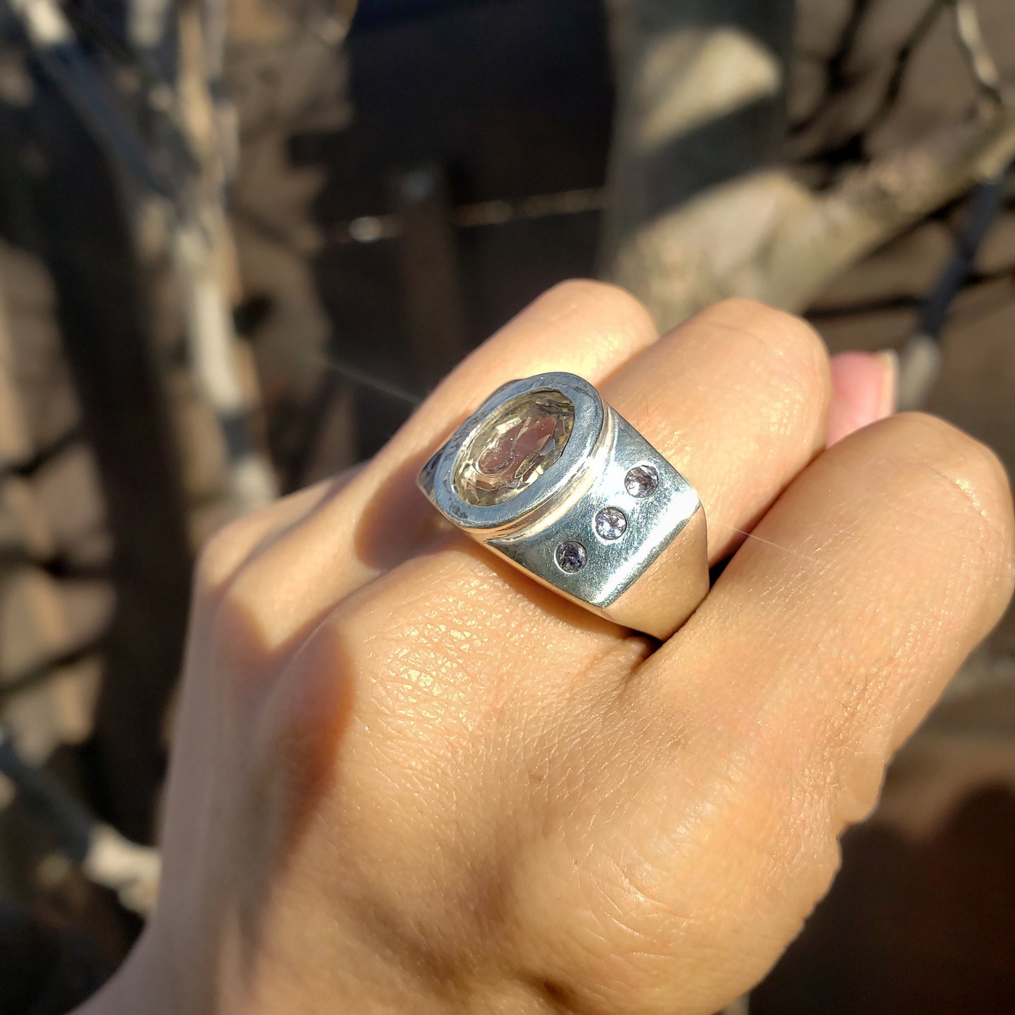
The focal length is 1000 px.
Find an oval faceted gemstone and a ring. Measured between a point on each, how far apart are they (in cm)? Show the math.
Oval faceted gemstone: at (513, 447), depth ≈ 8.6 cm
Ring: at (577, 502), depth ≈ 7.9 cm
Difference across the image ≈ 0.7 cm
Depth difference = 8.6 - 7.9 = 0.7 cm
Total distance = √(difference across the image² + depth difference²) = √(0.7² + 0.7²) = 1.0 cm
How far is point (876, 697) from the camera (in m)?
0.076
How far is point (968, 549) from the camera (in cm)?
7.9
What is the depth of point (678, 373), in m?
0.089
